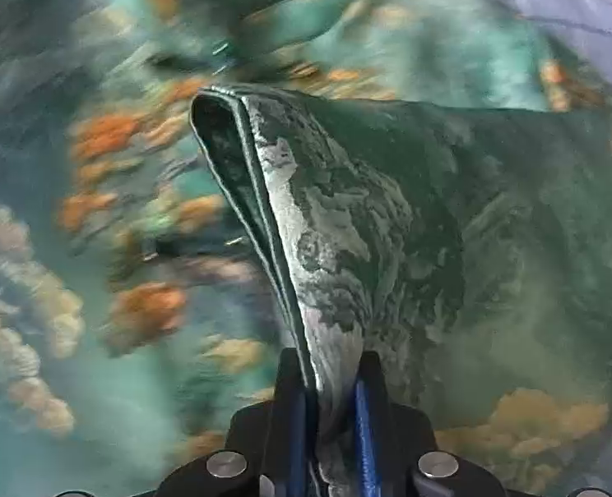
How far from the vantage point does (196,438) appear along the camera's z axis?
0.16 meters

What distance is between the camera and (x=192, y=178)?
20.1 centimetres

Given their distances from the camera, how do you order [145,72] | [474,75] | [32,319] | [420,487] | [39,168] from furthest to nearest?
[474,75], [145,72], [39,168], [32,319], [420,487]

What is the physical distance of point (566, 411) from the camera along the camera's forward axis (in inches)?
7.14

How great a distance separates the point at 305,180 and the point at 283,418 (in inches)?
1.96

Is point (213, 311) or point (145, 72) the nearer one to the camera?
point (213, 311)

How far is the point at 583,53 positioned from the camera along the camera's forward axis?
1.115ft

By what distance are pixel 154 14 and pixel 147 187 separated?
95 millimetres

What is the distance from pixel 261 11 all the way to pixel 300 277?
0.20 m

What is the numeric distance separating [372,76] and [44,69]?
161mm

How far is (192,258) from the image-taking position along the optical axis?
0.619 ft

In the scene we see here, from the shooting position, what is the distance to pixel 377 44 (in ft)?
0.84

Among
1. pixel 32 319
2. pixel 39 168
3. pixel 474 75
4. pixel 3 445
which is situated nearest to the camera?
pixel 3 445

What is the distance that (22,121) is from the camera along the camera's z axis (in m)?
0.19

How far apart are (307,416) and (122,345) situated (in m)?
0.10

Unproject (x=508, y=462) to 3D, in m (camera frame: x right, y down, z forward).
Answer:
(0.074, 0.080, 0.165)

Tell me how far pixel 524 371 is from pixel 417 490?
0.434ft

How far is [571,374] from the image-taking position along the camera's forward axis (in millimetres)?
189

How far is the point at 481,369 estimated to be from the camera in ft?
0.58

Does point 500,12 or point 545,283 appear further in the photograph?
point 500,12

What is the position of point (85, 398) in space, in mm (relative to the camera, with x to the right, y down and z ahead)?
(-74, 50, 154)

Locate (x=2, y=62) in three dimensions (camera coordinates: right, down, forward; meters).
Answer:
(-0.140, -0.084, 0.191)

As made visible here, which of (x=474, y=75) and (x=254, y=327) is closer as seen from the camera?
(x=254, y=327)
